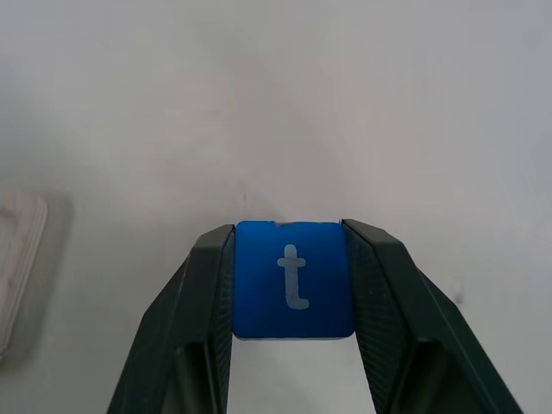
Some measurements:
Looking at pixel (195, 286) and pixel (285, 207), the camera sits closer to pixel (195, 286).
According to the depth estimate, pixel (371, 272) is 0.073 metres from the camera.
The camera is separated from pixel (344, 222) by 0.098 metres.
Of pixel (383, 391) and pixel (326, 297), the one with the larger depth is pixel (326, 297).
